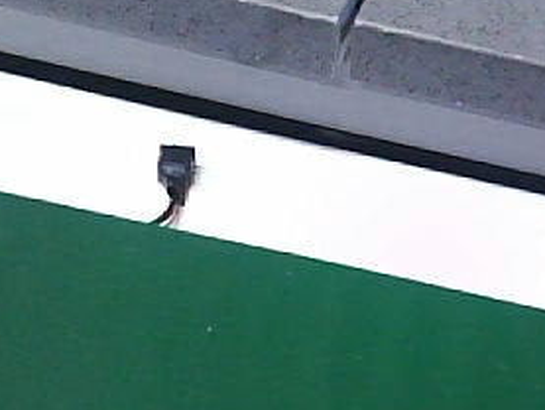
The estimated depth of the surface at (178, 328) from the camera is 16.1 in.
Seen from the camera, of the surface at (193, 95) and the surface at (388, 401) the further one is the surface at (193, 95).
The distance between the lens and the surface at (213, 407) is 15.0 in.
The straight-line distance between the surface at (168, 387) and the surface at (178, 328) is 1.2 in.
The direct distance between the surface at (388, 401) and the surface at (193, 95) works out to 12.3 in.
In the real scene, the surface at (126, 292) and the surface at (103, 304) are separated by 0.4 in, point to point.
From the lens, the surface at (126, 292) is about 16.7 in away.
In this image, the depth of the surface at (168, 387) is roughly 15.2 in.
